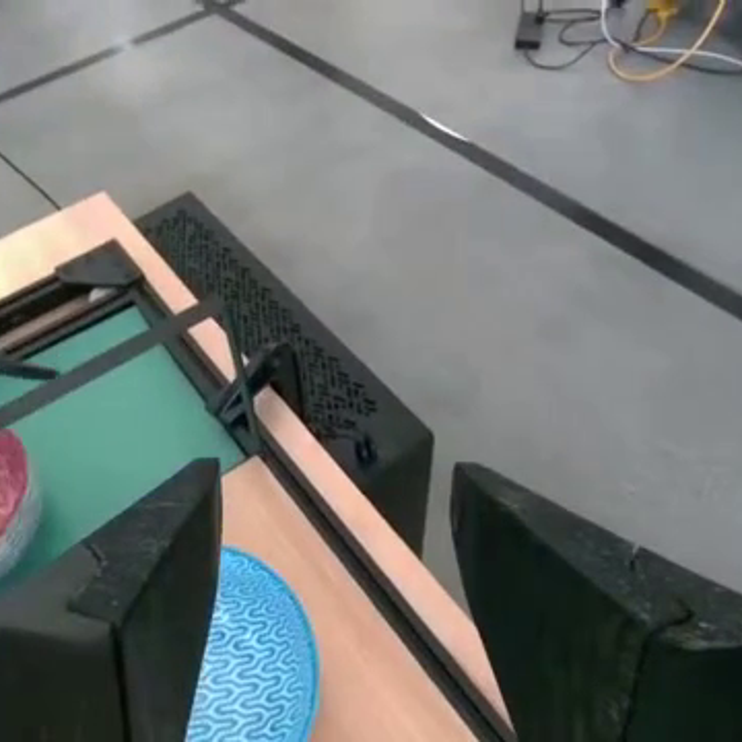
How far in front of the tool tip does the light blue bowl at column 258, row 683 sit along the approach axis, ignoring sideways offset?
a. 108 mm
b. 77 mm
a
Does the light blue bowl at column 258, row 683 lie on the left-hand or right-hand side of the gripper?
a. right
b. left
b
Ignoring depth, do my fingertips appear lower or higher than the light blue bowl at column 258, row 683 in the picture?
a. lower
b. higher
b
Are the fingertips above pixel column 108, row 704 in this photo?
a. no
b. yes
b
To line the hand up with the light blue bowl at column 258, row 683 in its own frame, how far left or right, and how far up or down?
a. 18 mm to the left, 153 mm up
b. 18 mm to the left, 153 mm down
b
